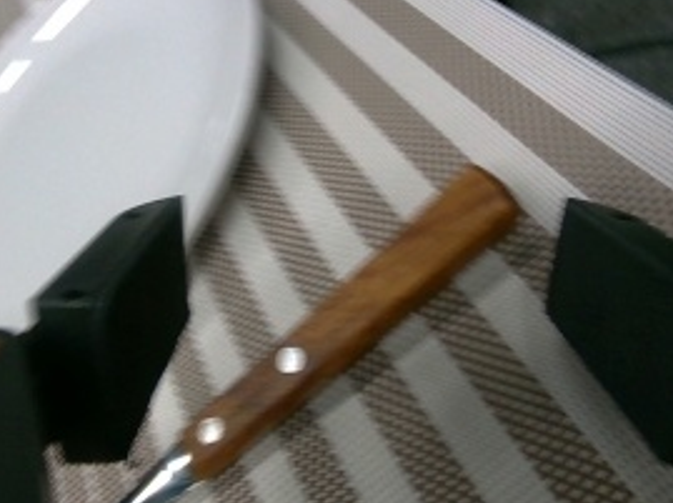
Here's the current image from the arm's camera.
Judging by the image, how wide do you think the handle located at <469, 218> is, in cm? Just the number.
1.4
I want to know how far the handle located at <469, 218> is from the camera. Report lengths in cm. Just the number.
12.1
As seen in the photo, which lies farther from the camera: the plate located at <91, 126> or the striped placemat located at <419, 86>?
plate
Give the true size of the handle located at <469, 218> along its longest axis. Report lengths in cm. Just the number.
10.0
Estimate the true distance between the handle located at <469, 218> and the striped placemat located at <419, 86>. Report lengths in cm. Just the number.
5.2
